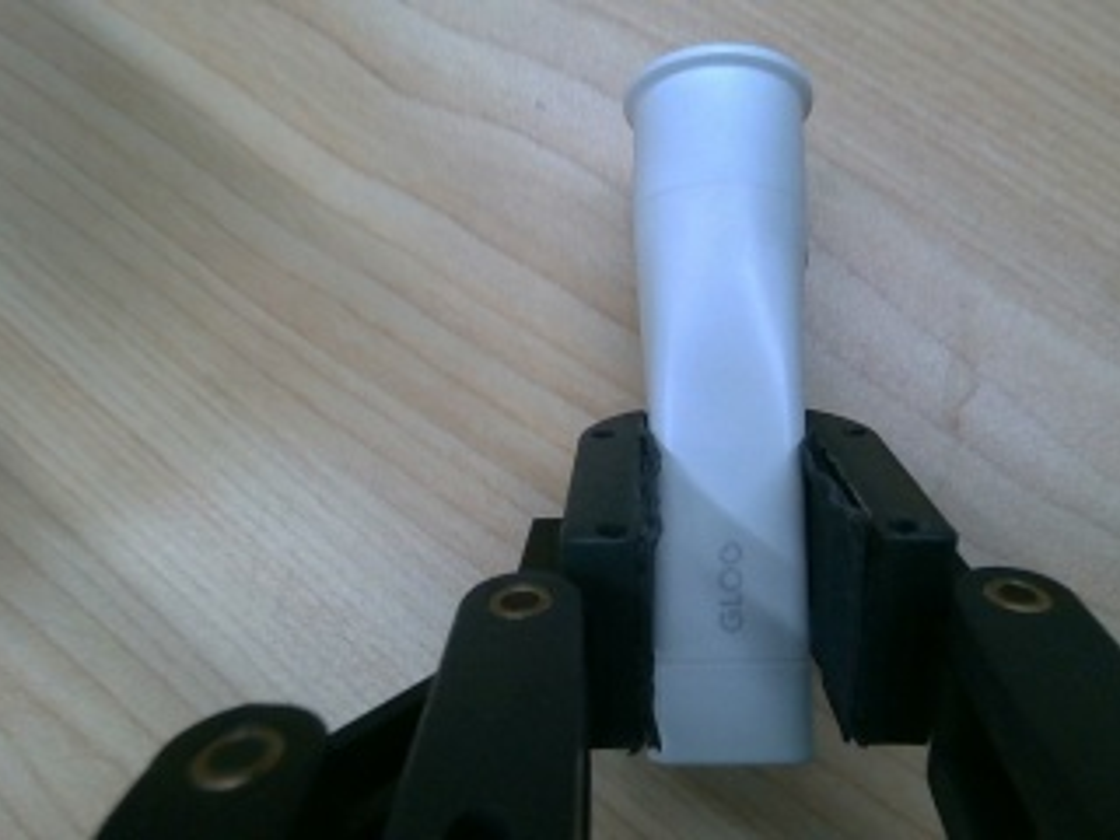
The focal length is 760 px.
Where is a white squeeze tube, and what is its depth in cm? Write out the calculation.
Position in the image: (722, 96)
Edge pixels: (719, 47), (719, 761)
Span in pixels = 761 − 47 = 714 px
True span ≈ 8.6 cm
Depth = focal length × true span / span in pixels = 760 × 8.6 / 714 = 9.2 cm
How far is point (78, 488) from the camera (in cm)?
11.6
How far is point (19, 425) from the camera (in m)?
0.117
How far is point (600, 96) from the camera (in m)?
0.128
